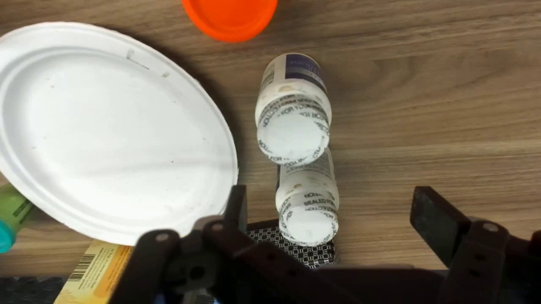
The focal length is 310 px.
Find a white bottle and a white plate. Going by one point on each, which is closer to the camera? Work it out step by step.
White bottle: at (307, 190), depth ≈ 19.6 cm
White plate: at (119, 155), depth ≈ 28.4 cm
Comparison: 19.6 < 28.4
Closer: white bottle
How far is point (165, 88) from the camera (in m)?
0.242
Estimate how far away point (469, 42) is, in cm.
21.4
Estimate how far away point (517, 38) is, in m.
0.211
